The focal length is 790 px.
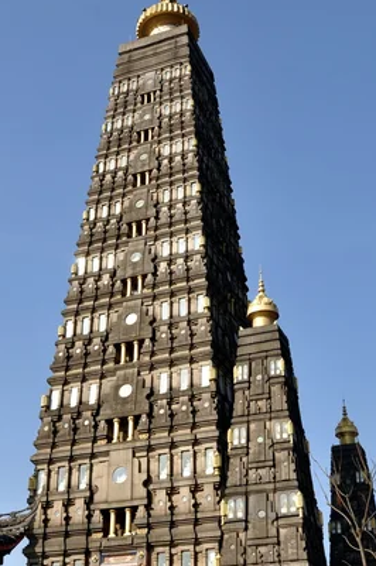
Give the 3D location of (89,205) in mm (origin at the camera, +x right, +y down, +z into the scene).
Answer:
(-7082, -5599, 56799)

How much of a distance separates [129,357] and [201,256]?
791cm

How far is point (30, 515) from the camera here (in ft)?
77.1

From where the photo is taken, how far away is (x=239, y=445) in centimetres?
4086

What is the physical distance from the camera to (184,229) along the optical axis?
51.9 meters

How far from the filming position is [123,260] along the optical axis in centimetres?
5266

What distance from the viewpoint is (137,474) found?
141 ft

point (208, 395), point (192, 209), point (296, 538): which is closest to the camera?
point (296, 538)

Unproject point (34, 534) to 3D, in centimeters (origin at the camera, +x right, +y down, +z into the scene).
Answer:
(-849, 1393, 4314)

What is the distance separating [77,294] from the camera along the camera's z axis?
52.2 meters

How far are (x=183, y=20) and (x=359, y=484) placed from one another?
4061cm

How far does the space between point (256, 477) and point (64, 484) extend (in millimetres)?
11749

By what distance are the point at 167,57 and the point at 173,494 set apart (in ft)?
119

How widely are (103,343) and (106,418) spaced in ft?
17.2

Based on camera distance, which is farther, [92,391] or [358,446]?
[358,446]

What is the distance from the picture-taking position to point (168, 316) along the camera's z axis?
48357mm

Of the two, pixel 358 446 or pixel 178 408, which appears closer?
pixel 178 408

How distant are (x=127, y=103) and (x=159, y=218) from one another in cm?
1313

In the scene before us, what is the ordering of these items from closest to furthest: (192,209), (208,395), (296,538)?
1. (296,538)
2. (208,395)
3. (192,209)

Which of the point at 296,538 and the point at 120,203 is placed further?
the point at 120,203

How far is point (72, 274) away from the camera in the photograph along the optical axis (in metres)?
53.4

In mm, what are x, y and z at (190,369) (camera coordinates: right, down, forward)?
(122, 5031, 45827)

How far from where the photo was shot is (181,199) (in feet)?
176
